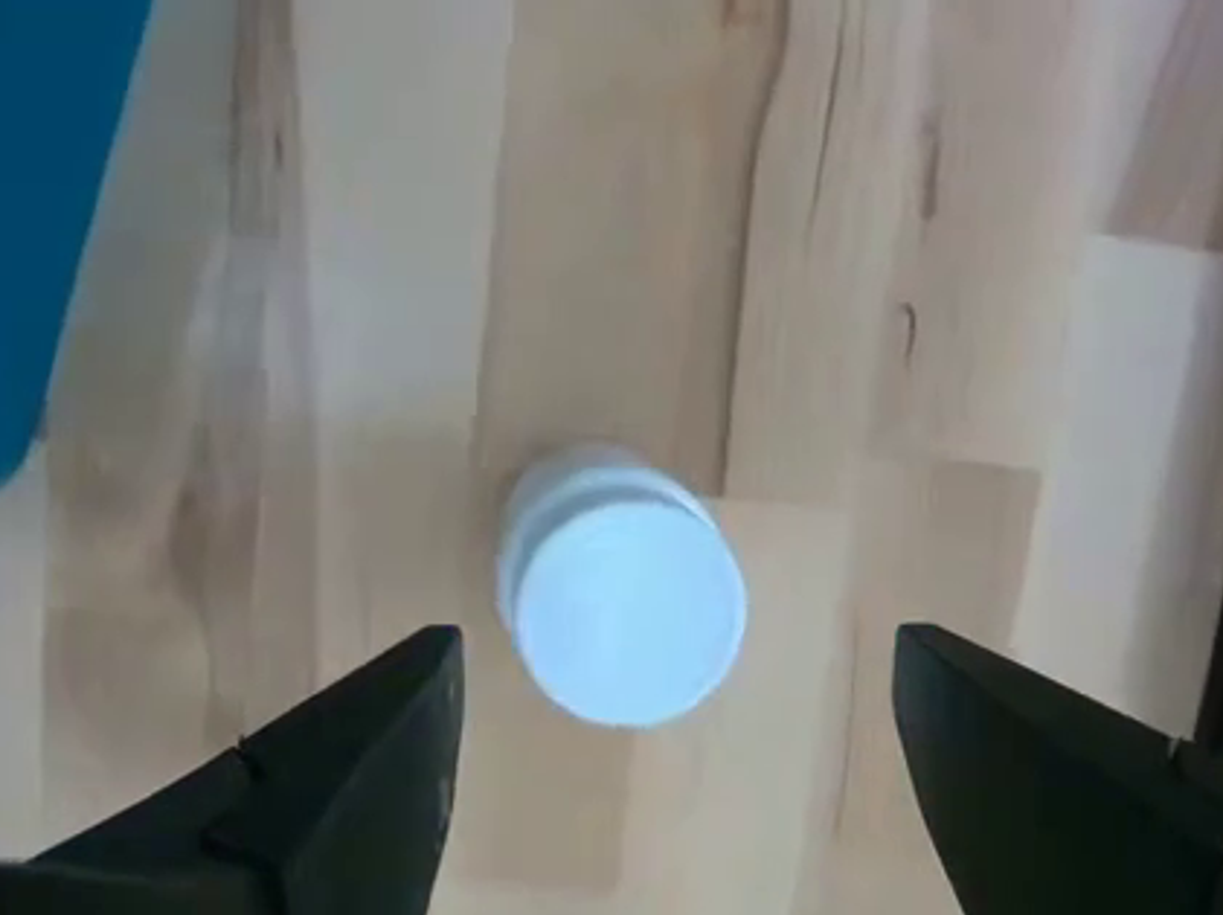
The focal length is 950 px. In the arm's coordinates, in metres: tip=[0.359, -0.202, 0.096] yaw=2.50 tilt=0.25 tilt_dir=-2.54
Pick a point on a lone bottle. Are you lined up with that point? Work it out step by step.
Lone bottle: pixel (617, 588)
Spot straight below the gripper: (658, 613)
Offset right in the picture ≈ -0.007 m
Offset up in the picture ≈ 0.004 m
Picture right, in the arm's axes = (cos(yaw), sin(yaw)) = (cos(2.50), sin(2.50)) = (-0.801, 0.598)
Picture up, in the arm's axes = (-sin(yaw), cos(yaw)) = (-0.598, -0.801)
Move = offset right · picture right + offset up · picture up = -0.007 · (-0.801, 0.598) + 0.004 · (-0.598, -0.801) = (0.003, -0.007) m
New position = tip + move = (0.359, -0.202) + (0.003, -0.007) = (0.362, -0.209) m
Distance to move = √(0.003² + (-0.007)²) = 0.008 m
Lined up (within 0.02 m)? 0.008 < 0.02, so yes
